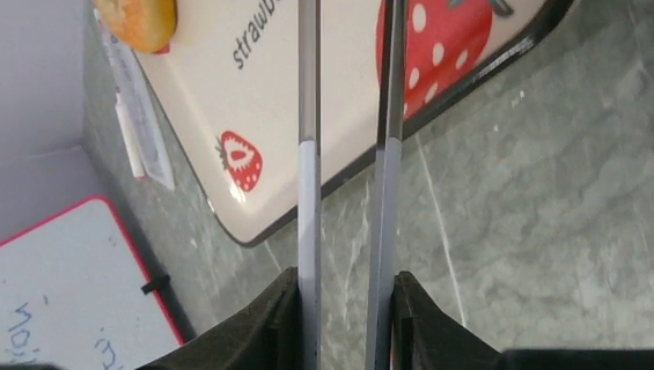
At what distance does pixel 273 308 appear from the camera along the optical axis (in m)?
0.110

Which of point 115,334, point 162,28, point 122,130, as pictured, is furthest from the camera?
point 115,334

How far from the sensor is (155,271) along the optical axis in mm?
746

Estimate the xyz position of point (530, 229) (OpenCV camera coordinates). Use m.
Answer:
(0.079, 0.017, 0.187)

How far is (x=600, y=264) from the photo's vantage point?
16.7 centimetres

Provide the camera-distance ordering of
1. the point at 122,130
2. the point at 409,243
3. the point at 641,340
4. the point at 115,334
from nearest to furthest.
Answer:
the point at 641,340, the point at 409,243, the point at 122,130, the point at 115,334

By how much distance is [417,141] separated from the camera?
222mm

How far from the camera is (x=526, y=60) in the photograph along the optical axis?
6.56 inches

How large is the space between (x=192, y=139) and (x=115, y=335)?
43.3 cm

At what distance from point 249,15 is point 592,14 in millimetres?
198

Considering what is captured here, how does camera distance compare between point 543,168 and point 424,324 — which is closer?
point 424,324

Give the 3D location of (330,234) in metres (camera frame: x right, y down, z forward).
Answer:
(0.003, 0.031, 0.312)

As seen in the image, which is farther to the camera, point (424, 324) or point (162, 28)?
point (162, 28)

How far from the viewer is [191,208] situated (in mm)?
522

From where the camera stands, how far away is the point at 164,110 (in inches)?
16.57

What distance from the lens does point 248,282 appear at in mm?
465

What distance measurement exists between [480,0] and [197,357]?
5.70 inches

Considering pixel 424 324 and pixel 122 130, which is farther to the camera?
pixel 122 130

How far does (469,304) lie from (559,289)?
0.053m

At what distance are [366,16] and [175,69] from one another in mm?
234

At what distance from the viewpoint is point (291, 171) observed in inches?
12.60

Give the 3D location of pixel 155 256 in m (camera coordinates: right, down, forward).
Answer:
(-0.244, 0.103, 0.737)

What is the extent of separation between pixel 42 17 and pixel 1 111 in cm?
19.2
